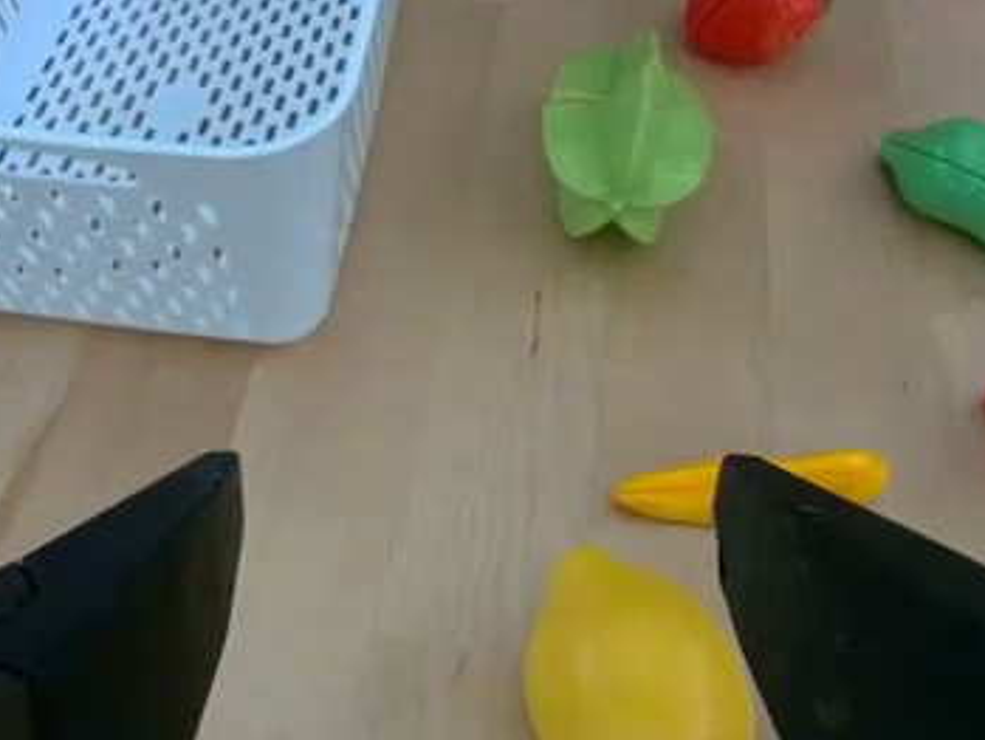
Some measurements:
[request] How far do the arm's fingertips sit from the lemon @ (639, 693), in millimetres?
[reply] 85 millimetres
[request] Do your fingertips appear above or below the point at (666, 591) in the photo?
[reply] above
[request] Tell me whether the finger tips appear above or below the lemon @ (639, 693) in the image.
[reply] above
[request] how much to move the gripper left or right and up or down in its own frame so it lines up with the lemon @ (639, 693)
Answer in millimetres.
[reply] right 36 millimetres and down 66 millimetres
